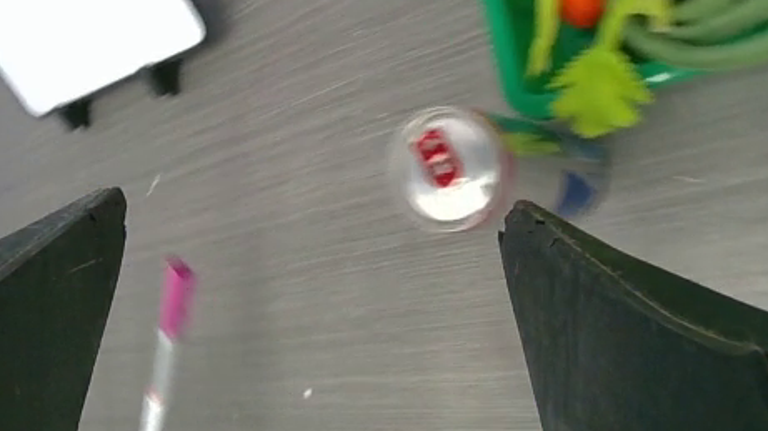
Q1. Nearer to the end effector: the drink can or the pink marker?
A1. The drink can

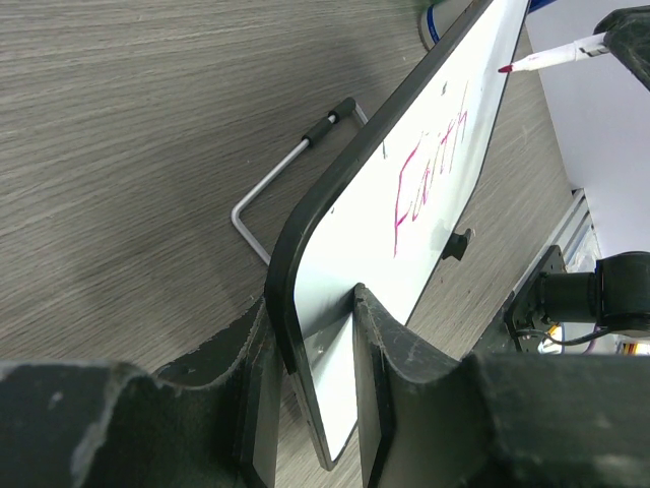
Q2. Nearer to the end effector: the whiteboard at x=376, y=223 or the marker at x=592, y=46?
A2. The whiteboard

